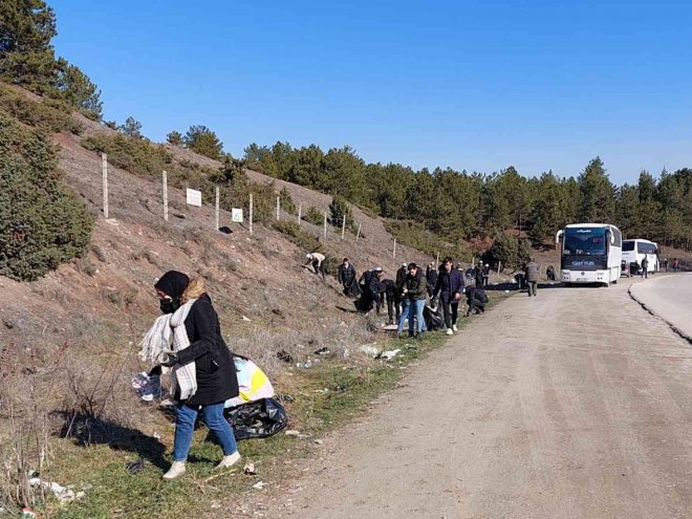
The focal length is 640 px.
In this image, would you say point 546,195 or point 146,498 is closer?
point 146,498

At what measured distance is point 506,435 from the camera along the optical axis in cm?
628

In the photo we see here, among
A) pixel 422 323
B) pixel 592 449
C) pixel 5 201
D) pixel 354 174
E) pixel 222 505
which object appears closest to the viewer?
pixel 222 505

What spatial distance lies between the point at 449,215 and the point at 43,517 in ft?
207

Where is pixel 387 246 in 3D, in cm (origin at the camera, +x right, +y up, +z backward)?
(305, 93, -4703)

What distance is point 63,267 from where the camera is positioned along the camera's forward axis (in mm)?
12896

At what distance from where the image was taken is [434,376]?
9429 millimetres

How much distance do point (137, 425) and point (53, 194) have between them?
8.01m

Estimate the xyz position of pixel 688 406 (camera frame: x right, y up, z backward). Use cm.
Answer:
(391, -167, -725)

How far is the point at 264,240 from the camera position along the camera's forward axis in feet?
84.5

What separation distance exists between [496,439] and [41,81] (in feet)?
130

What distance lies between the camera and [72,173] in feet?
71.3

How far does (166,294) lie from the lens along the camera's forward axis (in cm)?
507

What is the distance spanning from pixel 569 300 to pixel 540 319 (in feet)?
22.2

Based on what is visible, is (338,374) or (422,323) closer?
(338,374)

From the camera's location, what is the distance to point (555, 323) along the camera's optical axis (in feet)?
50.6

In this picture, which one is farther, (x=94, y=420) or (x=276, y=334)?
(x=276, y=334)

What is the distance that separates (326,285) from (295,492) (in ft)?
63.1

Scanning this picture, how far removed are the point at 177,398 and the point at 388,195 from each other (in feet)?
215

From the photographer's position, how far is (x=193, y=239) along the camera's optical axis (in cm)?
1989

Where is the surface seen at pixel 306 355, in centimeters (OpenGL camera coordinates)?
(-67, -166, -1100)

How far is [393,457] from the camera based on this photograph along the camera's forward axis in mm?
5729

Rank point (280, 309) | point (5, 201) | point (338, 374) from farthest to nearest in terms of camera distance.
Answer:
1. point (280, 309)
2. point (5, 201)
3. point (338, 374)
